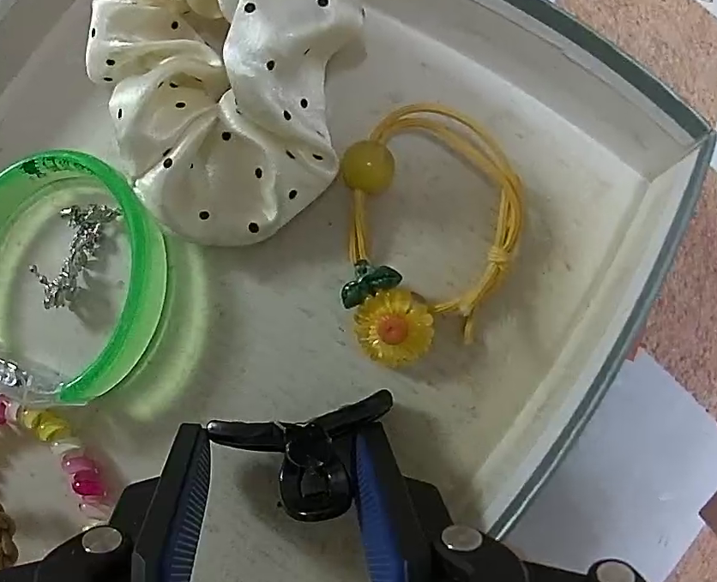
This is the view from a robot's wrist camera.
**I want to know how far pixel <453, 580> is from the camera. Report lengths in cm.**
7.1 cm

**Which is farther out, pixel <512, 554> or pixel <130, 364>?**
pixel <130, 364>

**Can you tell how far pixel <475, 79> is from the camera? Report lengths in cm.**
14.2 cm

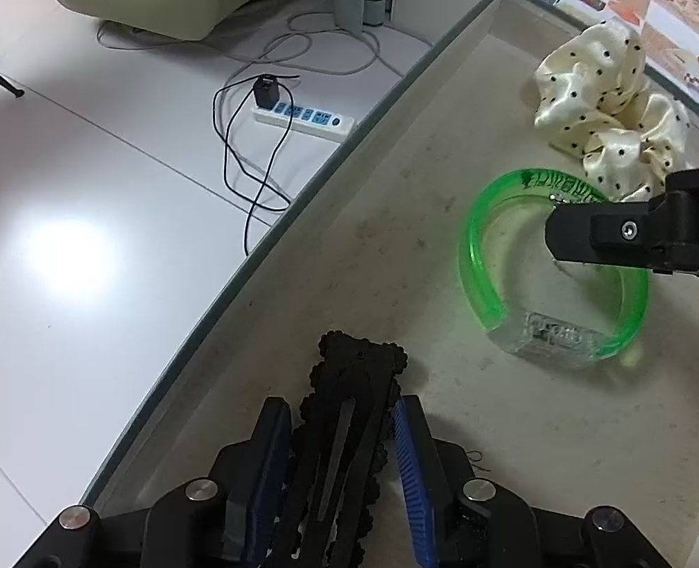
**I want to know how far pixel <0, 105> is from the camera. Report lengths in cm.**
94.4 cm

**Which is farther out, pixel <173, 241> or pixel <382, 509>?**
pixel <173, 241>

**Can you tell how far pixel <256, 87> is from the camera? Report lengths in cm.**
82.0 cm

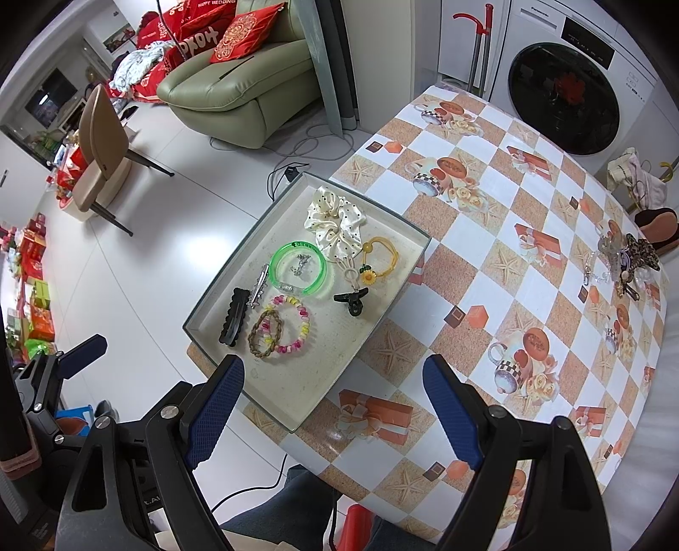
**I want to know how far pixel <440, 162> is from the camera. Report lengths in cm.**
36.9 cm

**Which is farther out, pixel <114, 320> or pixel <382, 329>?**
pixel <114, 320>

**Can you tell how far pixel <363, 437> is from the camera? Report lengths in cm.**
28.6 cm

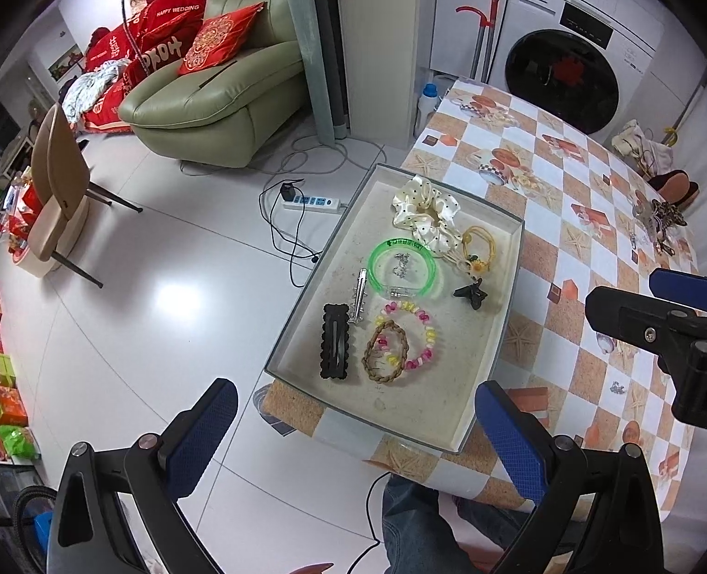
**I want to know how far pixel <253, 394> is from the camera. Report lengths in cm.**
82.8 cm

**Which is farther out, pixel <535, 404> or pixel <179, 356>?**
pixel <179, 356>

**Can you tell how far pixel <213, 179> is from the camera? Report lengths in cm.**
116.3 cm

